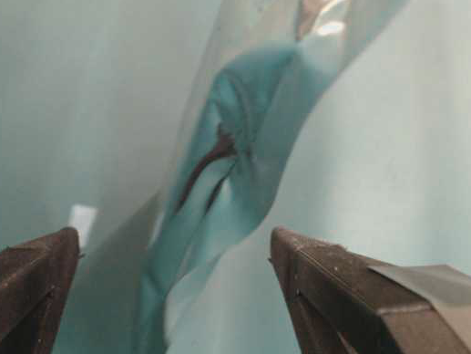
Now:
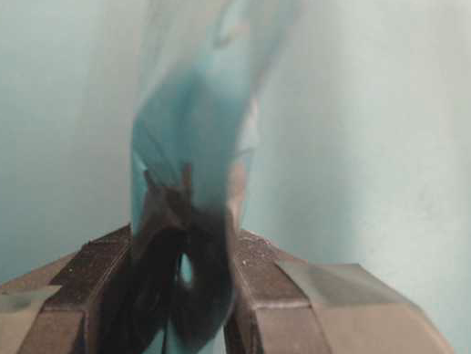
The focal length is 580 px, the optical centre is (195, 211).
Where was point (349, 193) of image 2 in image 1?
[324, 208]
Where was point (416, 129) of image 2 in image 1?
[384, 164]
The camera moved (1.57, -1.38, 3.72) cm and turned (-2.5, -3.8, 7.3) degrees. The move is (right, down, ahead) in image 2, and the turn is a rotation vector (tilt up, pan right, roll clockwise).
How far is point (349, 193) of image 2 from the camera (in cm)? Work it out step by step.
Same point in image 1: (324, 208)
Lens distortion: small
Corrected for the turn = (324, 208) rotated by (2.5, 3.8, -7.3) degrees = (362, 163)
Parallax in y = 163 - 193 = -30 px
Pixels from centre = 163 - 211 = -48 px
Depth = (focal length * move down - pixels from centre * move ahead) / parallax = (580 * (-1.38) - (-48) * 3.72) / (-30) = (-800.4 - (-178.56)) / (-30) = -621.84 / (-30) = 20.7 cm
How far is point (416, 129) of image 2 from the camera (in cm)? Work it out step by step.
Same point in image 1: (384, 164)
Lens distortion: small
Corrected for the turn = (384, 164) rotated by (2.5, 3.8, -7.3) degrees = (419, 110)
Parallax in y = 110 - 129 = -19 px
Pixels from centre = 110 - 211 = -101 px
Depth = (focal length * move down - pixels from centre * move ahead) / parallax = (580 * (-1.38) - (-101) * 3.72) / (-19) = (-800.4 - (-375.72)) / (-19) = -424.68 / (-19) = 22.4 cm
